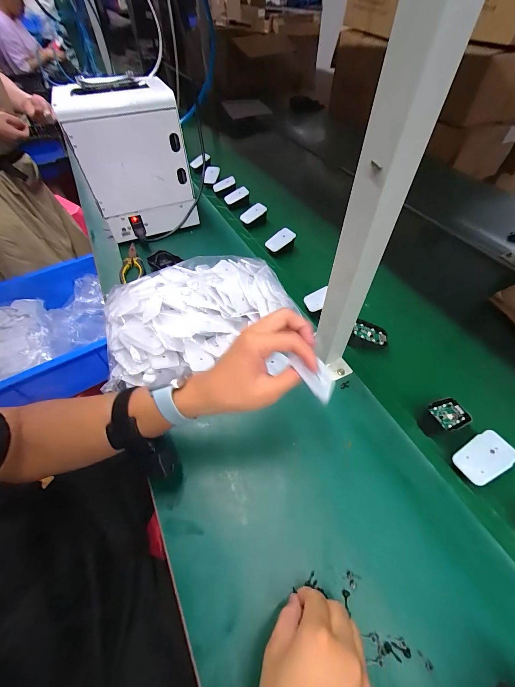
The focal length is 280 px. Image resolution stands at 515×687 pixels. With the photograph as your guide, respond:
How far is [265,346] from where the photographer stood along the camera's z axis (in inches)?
11.14

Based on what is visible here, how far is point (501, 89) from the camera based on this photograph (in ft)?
3.397

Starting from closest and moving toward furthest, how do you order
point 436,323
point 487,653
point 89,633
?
point 487,653, point 89,633, point 436,323

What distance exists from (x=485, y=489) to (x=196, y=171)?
1089mm

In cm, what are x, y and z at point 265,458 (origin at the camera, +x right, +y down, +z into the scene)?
(1.2, 17.1, 42.0)

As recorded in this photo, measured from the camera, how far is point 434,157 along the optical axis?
3.967 ft

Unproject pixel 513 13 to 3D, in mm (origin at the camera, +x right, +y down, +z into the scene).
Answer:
(836, -1075, 921)

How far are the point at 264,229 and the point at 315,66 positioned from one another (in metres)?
2.048

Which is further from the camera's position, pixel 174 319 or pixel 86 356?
pixel 86 356

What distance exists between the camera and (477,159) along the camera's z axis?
1.216m

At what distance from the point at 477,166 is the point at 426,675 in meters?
1.695

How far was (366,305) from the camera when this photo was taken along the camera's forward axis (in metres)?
0.573

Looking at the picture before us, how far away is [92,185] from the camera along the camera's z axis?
61.7 cm

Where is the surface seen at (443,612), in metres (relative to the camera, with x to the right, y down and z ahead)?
(0.197, 0.285, 0.298)

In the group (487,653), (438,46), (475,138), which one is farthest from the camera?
(475,138)

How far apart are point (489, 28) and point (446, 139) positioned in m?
0.306

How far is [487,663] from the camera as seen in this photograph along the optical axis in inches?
10.55

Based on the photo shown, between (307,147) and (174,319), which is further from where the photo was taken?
(307,147)

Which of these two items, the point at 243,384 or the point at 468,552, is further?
the point at 468,552

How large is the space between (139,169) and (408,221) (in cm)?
68.8

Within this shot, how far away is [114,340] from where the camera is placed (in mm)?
460

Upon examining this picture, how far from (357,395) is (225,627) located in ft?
1.067

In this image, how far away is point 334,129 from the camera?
106.7 cm
